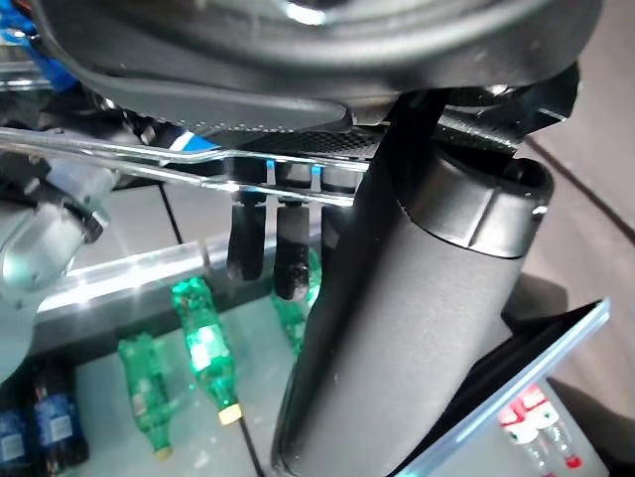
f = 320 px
Is the point at [257, 449] more than 140 centimeters from where the picture was taken? (yes/no) no
From the camera's point of view, is the point at [578, 400] more than 200 centimeters away? (yes/no) no
So how far away from us is the point at [526, 427] in this picture? Measure in centimeters. 66.9
Depth of the point at [584, 228] from the viewer? Measure in centimeters. 93.2
closer one? the point at [172, 367] / the point at [200, 262] point at [200, 262]
What depth would a depth sensor at the camera report for the point at [60, 297]? Measure in centimeters. 44.5
